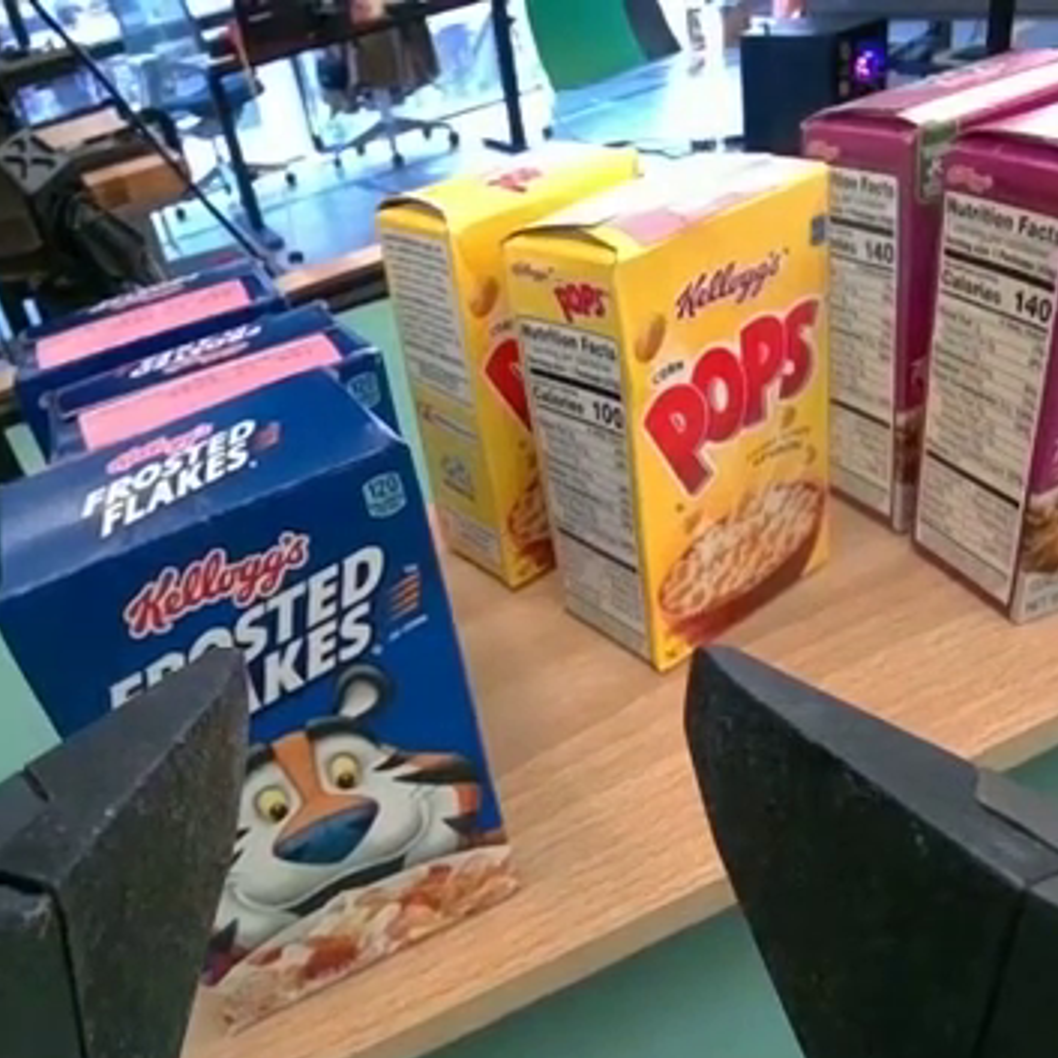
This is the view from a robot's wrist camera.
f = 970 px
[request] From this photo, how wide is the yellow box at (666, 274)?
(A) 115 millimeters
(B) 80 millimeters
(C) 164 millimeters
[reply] B
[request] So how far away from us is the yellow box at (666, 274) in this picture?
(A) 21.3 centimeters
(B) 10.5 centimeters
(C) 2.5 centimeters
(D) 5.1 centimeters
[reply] A
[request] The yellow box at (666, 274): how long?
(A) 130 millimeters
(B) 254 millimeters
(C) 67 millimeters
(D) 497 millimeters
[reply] A
